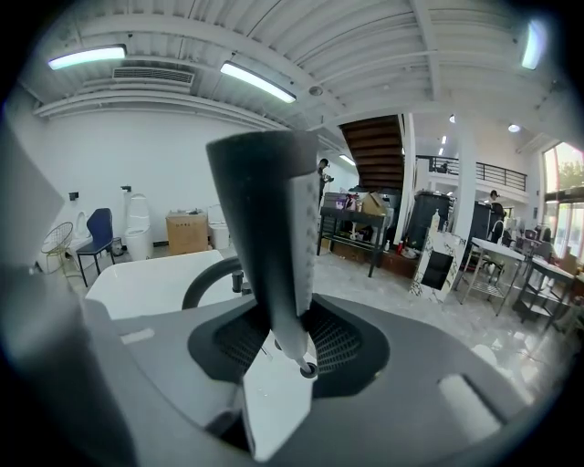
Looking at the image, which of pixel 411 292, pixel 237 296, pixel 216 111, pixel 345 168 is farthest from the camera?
pixel 345 168

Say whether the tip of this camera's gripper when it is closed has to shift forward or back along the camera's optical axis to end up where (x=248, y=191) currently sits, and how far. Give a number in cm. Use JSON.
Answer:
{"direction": "back", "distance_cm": 5.8}

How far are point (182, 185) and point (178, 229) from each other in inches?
42.73

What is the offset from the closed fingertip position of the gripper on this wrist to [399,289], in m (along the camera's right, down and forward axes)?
(1.398, 0.732, 1.335)

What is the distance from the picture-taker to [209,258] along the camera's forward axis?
2.701 ft

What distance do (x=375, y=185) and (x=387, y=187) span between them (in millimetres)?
372

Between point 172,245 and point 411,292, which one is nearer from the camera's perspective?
point 411,292

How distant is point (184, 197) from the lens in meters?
2.209

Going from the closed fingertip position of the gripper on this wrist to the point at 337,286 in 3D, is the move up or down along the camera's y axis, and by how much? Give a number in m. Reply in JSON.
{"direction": "down", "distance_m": 0.649}

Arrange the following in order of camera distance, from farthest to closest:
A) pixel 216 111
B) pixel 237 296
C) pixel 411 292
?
pixel 216 111 > pixel 411 292 > pixel 237 296

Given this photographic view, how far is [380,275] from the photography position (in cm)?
182.6

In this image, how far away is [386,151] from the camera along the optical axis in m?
2.656

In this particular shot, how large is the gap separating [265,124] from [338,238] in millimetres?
2823

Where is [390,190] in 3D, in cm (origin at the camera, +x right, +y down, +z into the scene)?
(225.4, -89.3, 272.2)

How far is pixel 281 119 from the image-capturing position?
9.212 ft

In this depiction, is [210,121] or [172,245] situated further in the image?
[210,121]

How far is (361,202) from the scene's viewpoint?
2212 millimetres

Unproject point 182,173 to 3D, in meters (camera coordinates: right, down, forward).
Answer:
(-2.038, -1.029, 2.072)

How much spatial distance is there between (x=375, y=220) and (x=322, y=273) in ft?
3.331

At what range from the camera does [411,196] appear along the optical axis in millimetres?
2228

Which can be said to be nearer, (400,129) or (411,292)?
(411,292)

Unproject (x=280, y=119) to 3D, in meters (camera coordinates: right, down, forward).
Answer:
(-0.271, -2.651, 2.839)

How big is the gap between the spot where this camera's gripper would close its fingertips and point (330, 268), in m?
2.065

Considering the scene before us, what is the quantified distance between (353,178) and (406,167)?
495.6 centimetres

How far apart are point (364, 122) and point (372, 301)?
3.264 metres

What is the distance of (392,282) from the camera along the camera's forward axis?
5.318 feet

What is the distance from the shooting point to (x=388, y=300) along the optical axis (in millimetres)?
1269
